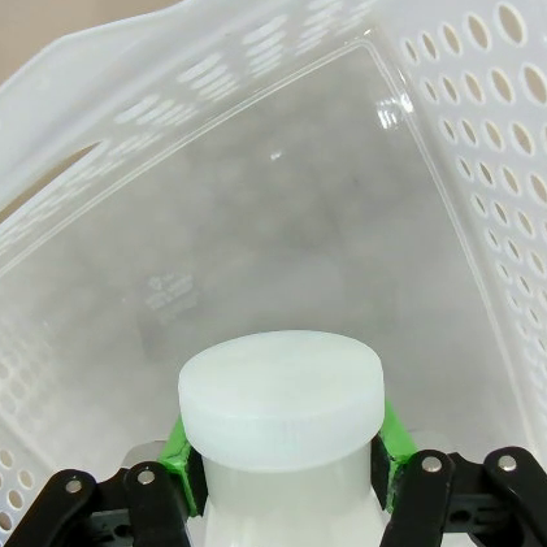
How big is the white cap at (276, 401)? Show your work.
True size ≈ 5.5 cm
Opposite edges: (181, 412), (383, 390)
Size in pixels = √((383 − 181)² + (412 − 390)²) = 203 px
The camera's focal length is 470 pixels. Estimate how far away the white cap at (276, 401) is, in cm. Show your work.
Depth = focal length × true size ÷ size in pixels = 470 × 5.5 ÷ 203 = 12.7 cm
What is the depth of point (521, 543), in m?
0.085
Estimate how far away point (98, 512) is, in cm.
9.7
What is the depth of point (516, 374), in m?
0.170
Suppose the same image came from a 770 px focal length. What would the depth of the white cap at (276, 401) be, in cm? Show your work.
Depth = focal length × true size ÷ size in pixels = 770 × 5.5 ÷ 203 = 20.9 cm
